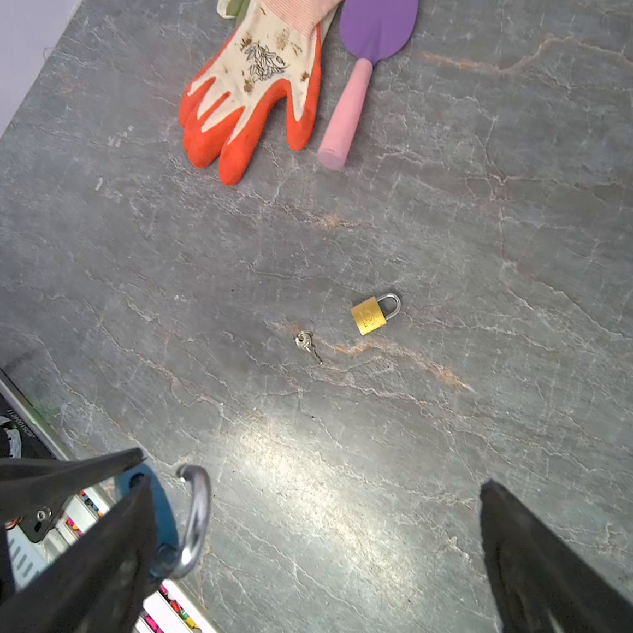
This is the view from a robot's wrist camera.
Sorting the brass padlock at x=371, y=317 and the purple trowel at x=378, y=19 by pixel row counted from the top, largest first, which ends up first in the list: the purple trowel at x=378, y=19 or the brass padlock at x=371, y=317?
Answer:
the brass padlock
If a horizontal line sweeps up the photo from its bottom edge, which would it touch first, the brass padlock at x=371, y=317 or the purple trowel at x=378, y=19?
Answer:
the brass padlock
